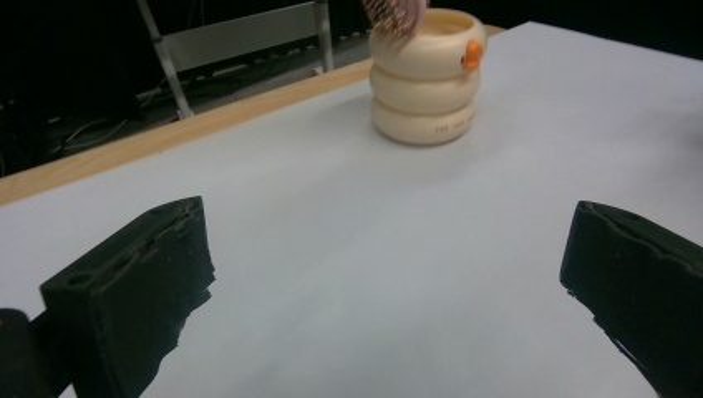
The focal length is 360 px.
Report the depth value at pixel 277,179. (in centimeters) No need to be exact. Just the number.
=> 32
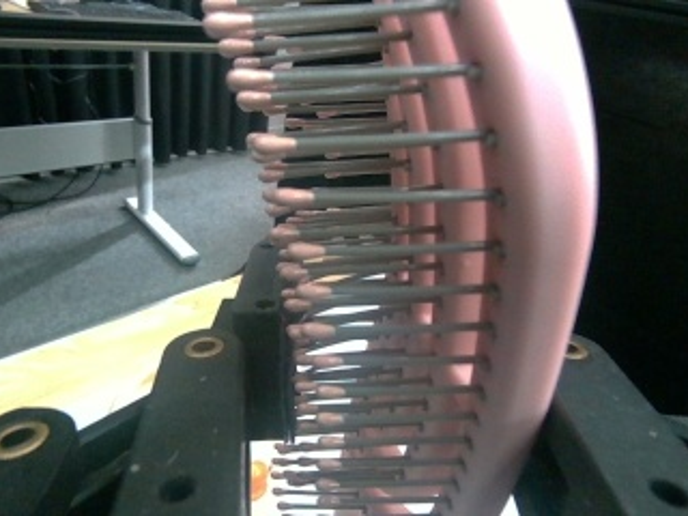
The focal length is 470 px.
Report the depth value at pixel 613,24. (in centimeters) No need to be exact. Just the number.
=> 94
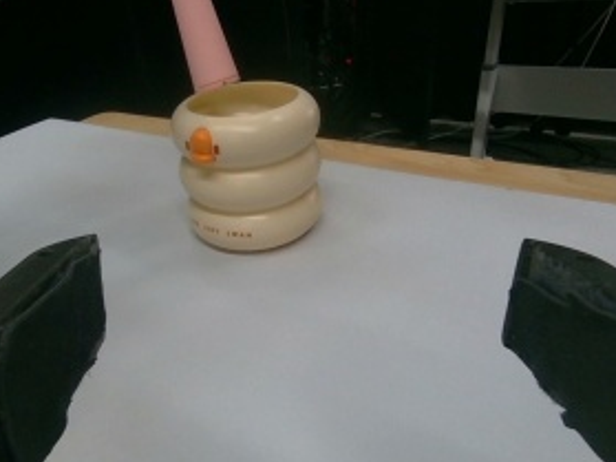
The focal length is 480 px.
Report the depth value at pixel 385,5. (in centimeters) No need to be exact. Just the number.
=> 179
